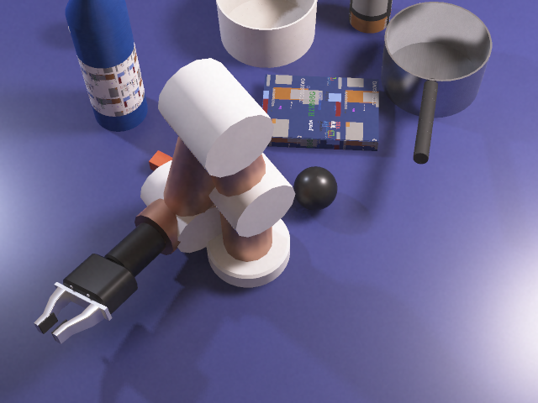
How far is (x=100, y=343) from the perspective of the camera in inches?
49.37

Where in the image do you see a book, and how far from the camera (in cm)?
(322,112), 143.7 cm

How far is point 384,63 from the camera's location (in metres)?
1.448

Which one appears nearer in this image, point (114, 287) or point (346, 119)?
point (114, 287)

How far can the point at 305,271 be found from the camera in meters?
1.310

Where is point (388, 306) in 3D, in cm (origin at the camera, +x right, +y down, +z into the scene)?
(17.1, 15.0, 127.8)

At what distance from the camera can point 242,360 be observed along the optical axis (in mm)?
1237

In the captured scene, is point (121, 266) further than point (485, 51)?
No

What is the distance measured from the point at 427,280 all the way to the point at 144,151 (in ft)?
1.609

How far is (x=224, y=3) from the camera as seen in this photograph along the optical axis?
1548 mm

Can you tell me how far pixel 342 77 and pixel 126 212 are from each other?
419 mm

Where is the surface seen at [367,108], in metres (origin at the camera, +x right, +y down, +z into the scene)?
(0.159, -0.149, 1.439)

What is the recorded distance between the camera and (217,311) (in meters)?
1.277

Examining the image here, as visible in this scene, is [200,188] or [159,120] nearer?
[200,188]

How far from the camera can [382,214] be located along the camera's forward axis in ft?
4.463

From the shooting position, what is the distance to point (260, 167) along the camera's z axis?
111.0 centimetres

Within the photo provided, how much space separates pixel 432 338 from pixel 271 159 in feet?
1.255

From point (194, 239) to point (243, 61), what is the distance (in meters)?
0.393
